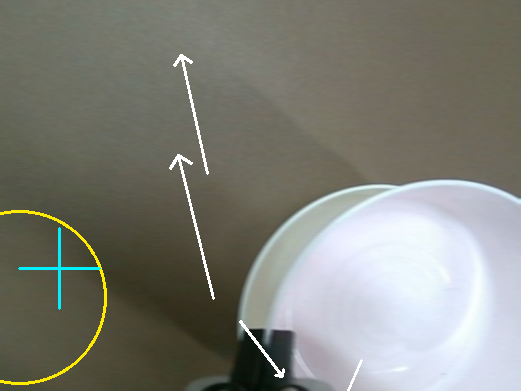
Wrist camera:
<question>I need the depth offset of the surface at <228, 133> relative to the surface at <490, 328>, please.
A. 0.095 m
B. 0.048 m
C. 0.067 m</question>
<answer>B. 0.048 m</answer>
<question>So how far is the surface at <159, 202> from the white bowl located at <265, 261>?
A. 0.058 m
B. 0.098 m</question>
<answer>A. 0.058 m</answer>
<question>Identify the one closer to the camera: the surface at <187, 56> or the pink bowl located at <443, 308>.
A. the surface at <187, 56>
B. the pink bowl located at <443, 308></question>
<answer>B. the pink bowl located at <443, 308></answer>
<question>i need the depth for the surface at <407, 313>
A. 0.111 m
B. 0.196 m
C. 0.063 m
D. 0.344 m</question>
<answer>B. 0.196 m</answer>
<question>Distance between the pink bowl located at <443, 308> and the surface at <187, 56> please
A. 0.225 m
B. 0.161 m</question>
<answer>B. 0.161 m</answer>
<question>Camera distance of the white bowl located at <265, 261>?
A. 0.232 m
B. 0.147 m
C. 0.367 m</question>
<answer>A. 0.232 m</answer>
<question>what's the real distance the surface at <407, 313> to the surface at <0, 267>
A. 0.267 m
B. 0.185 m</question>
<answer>B. 0.185 m</answer>
